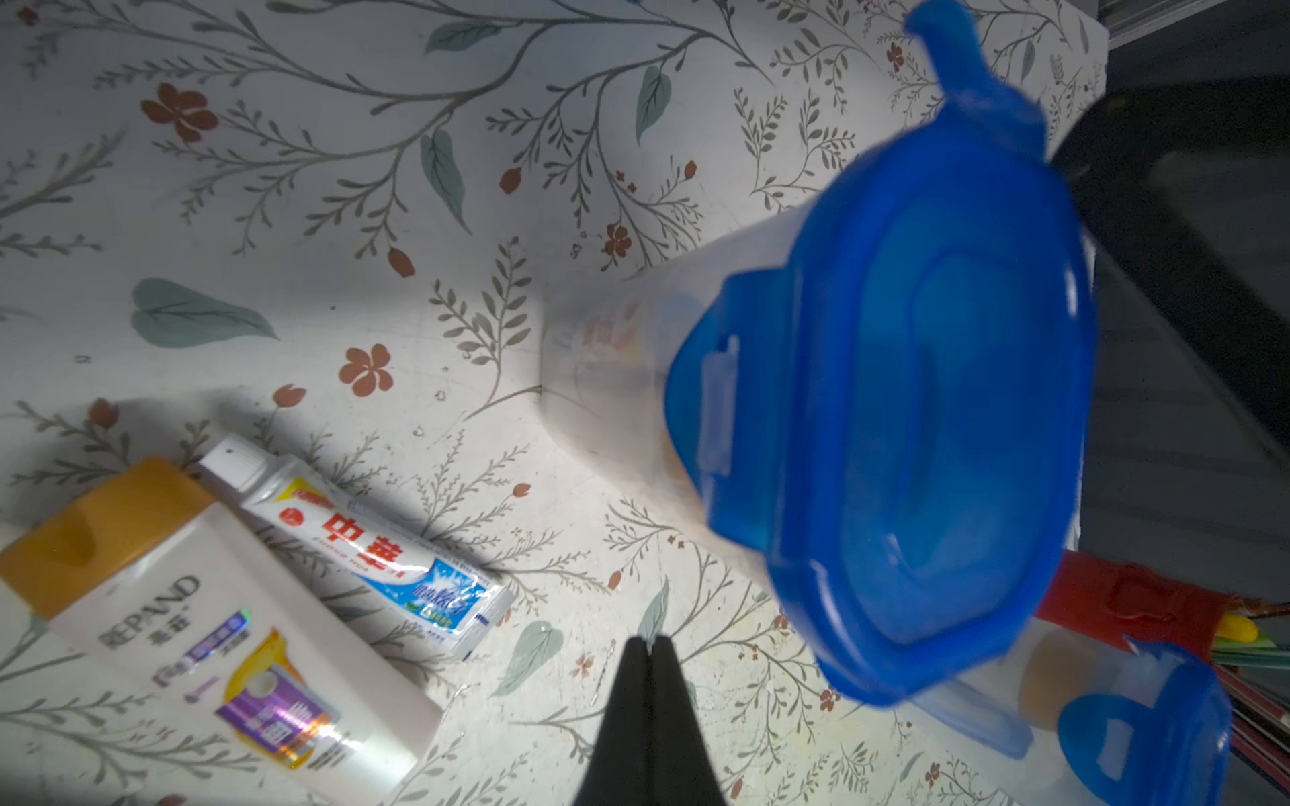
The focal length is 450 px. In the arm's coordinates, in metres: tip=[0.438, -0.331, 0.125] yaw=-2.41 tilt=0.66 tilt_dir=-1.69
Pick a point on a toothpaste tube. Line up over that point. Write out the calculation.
Toothpaste tube: pixel (441, 592)
Going straight down, the gripper lands at: (515, 523)
Gap right in the picture: about -0.029 m
Gap up in the picture: about -0.018 m
Picture right, in the arm's axes = (cos(yaw), sin(yaw)) = (cos(-2.41), sin(-2.41)) = (-0.744, -0.668)
Picture up, in the arm's axes = (-sin(yaw), cos(yaw)) = (0.668, -0.744)
Move = gap right * picture right + gap up * picture up = -0.029 * (-0.744, -0.668) + (-0.018) * (0.668, -0.744) = (0.010, 0.033) m
Target = tip + move = (0.438, -0.331) + (0.010, 0.033) = (0.448, -0.298) m
Length of the move = sqrt(0.010^2 + 0.033^2) = 0.034 m
Already lined up (within 0.02 m)? 0.034 >= 0.02, so no
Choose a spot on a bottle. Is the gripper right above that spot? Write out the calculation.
Bottle: pixel (145, 575)
Going straight down, the gripper lands at: (515, 523)
Gap right in the picture: about -0.100 m
Gap up in the picture: about 0.008 m (measured in the arm's xy plane; from this camera angle, the point appears below the landing spot)
Picture right, in the arm's axes = (cos(yaw), sin(yaw)) = (cos(-2.41), sin(-2.41)) = (-0.744, -0.668)
Picture up, in the arm's axes = (-sin(yaw), cos(yaw)) = (0.668, -0.744)
Move = gap right * picture right + gap up * picture up = -0.100 * (-0.744, -0.668) + 0.008 * (0.668, -0.744) = (0.080, 0.061) m
Target = tip + move = (0.438, -0.331) + (0.080, 0.061) = (0.518, -0.270) m
Length of the move = sqrt(0.080^2 + 0.061^2) = 0.101 m
Lined up (within 0.02 m)? 0.101 >= 0.02, so no
